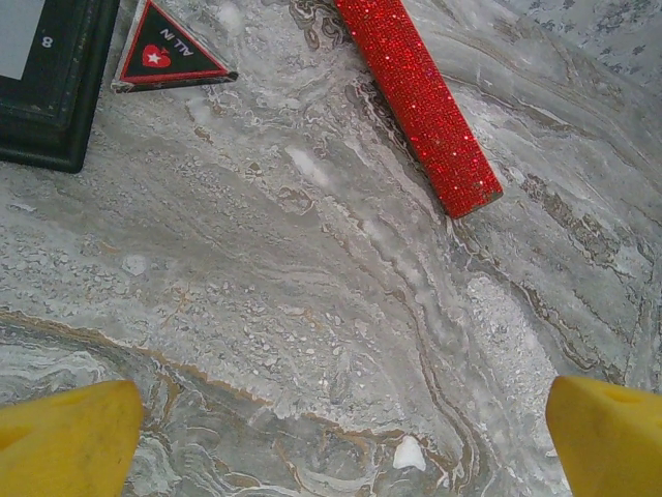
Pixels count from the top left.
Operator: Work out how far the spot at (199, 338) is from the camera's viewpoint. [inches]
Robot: approx. 7.8 in
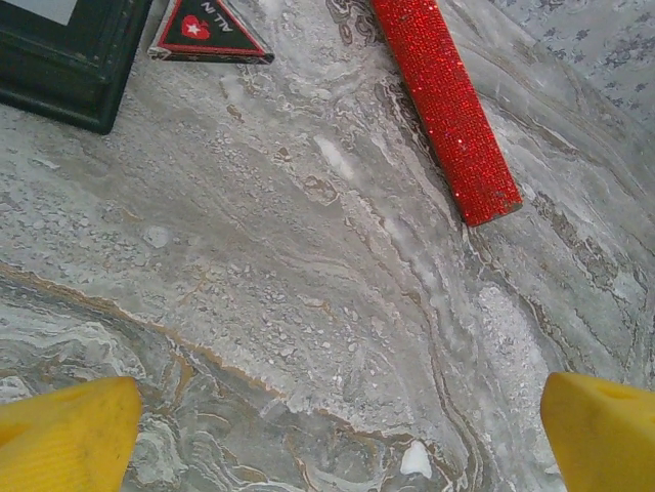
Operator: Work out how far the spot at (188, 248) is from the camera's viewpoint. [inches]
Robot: approx. 7.5 in
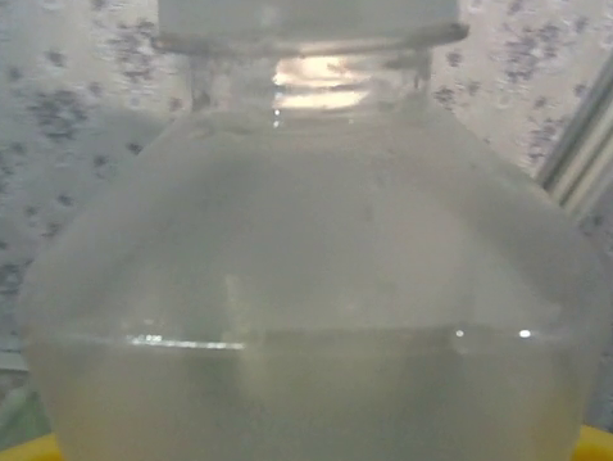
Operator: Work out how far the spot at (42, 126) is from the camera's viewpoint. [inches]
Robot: approx. 15.7 in
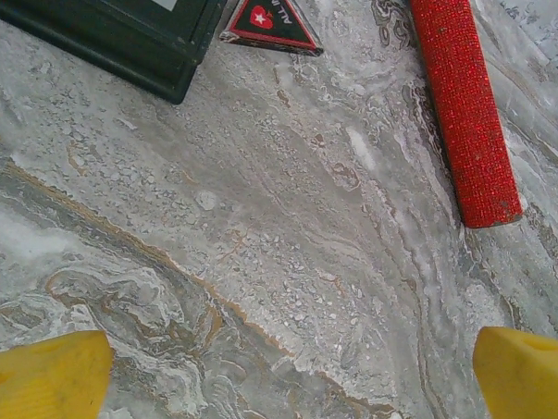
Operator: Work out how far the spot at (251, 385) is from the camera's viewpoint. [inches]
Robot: approx. 7.2 in
